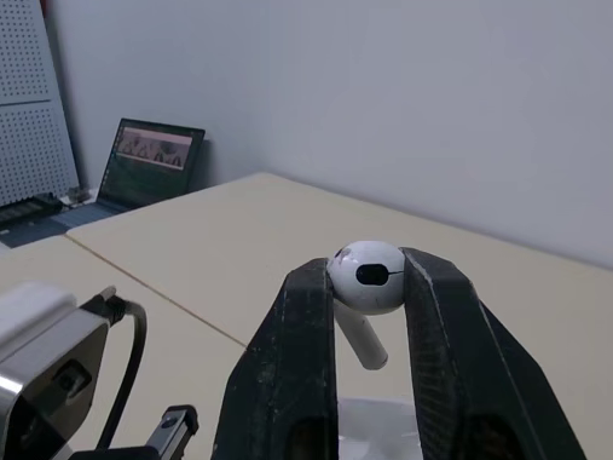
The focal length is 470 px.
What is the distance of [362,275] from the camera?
0.094 m

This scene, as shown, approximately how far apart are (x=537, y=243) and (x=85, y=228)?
0.627 metres

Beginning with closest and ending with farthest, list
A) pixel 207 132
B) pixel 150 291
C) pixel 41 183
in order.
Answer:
pixel 150 291 < pixel 207 132 < pixel 41 183

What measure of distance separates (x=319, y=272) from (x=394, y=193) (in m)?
0.667

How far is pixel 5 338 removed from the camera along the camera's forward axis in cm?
12.6

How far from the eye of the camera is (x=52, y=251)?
61.9 cm

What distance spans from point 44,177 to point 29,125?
0.146 m

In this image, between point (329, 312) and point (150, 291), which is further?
point (150, 291)

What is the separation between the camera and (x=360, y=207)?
2.437 feet

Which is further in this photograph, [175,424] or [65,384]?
[175,424]

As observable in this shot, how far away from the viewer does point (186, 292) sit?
0.523m

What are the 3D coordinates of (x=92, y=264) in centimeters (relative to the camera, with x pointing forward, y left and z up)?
(58.5, 26.2, -4.3)

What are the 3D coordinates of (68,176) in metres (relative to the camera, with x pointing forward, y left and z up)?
(1.370, 0.684, 0.154)

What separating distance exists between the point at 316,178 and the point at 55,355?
71.7 cm

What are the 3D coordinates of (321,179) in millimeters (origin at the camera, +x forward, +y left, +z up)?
(825, -26, 87)

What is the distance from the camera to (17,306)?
137 millimetres

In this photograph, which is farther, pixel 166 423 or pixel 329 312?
pixel 166 423

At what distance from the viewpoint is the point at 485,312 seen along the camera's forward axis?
0.072 meters

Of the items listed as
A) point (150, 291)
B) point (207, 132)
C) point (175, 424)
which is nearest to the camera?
point (175, 424)

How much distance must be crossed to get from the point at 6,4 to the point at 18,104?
0.240 m

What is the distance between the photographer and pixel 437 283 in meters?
0.078

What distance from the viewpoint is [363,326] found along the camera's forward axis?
109mm

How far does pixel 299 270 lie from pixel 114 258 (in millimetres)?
564
